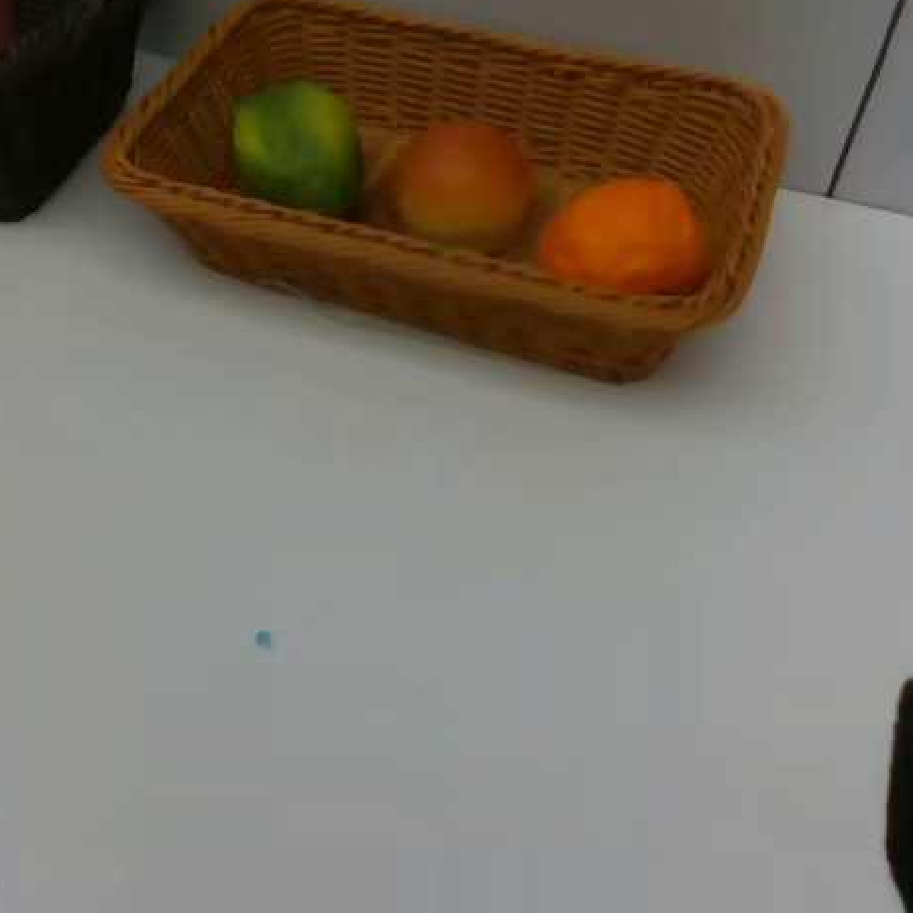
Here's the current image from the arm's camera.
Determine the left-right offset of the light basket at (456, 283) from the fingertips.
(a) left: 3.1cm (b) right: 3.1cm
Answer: b
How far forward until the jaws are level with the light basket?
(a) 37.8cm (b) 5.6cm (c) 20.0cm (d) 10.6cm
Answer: a
